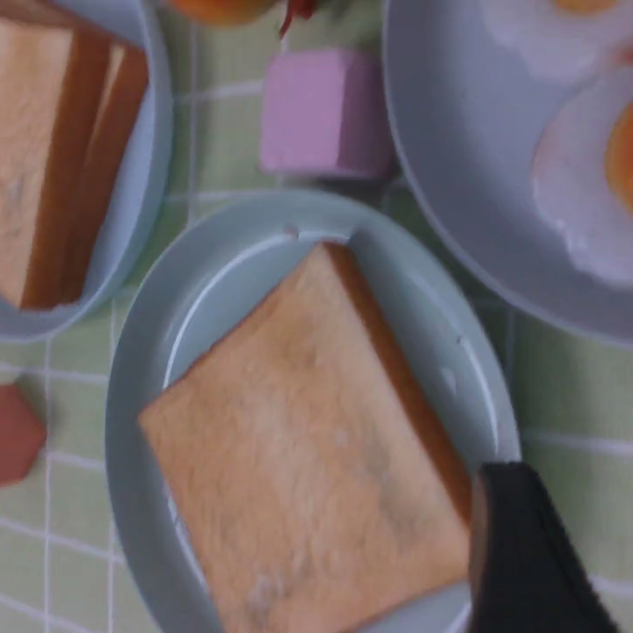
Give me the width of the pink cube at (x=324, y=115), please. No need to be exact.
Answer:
0.04 m
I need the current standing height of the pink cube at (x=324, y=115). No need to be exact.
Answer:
0.03 m
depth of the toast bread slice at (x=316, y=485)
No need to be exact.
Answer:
0.28 m
